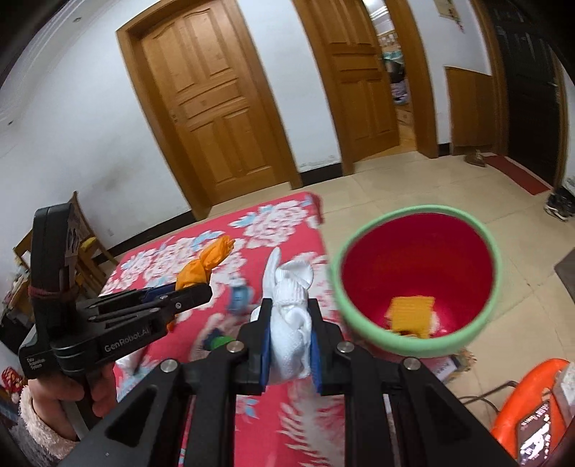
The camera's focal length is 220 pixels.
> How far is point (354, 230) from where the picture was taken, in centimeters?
Approximately 117 centimeters.
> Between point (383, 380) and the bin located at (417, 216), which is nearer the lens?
Point (383, 380).
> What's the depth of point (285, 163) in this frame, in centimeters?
Approximately 163 centimeters.
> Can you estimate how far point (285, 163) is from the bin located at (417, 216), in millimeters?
Approximately 1459 millimeters.
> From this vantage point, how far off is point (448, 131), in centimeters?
Approximately 141 centimeters.
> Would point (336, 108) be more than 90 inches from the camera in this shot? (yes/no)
No.
